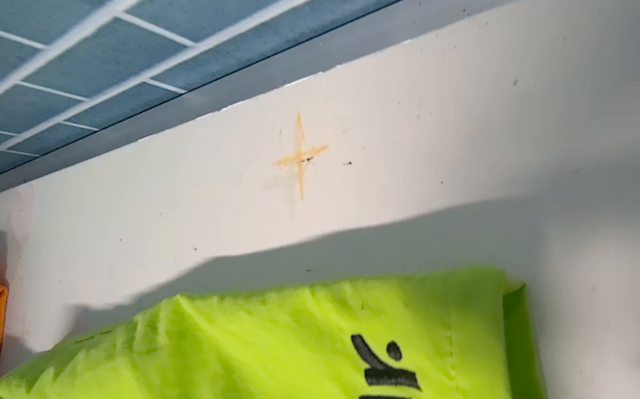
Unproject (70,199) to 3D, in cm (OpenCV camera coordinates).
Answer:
(-17.8, 0.2, 38.7)

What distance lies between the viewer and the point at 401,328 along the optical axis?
142 mm

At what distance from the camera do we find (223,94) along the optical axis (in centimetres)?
26.9

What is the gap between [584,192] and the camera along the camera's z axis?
0.116m

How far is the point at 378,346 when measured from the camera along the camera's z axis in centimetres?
14.8

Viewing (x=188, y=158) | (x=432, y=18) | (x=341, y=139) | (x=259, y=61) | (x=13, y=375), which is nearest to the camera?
(x=432, y=18)

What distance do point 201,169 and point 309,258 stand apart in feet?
0.338

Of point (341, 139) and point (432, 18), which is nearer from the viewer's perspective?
point (432, 18)

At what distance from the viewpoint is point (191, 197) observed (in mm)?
276

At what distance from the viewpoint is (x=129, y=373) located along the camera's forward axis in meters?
0.236

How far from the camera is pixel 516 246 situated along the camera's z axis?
129mm

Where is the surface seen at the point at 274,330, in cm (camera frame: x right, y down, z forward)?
(-1.6, 5.0, 18.2)

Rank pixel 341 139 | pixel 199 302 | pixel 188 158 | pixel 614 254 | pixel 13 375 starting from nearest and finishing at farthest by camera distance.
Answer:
pixel 614 254
pixel 341 139
pixel 199 302
pixel 188 158
pixel 13 375

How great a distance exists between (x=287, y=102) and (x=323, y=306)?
0.104 metres

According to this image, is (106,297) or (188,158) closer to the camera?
(188,158)

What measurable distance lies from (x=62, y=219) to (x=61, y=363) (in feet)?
0.448

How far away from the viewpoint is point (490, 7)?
0.153 metres

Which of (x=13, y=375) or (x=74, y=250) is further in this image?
(x=74, y=250)

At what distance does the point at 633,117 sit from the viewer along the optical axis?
4.31 inches

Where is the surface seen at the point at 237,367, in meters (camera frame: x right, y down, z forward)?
(-0.034, 0.070, 0.203)

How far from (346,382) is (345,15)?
146 millimetres

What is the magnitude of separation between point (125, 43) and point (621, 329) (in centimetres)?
25.4

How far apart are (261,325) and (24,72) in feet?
0.683
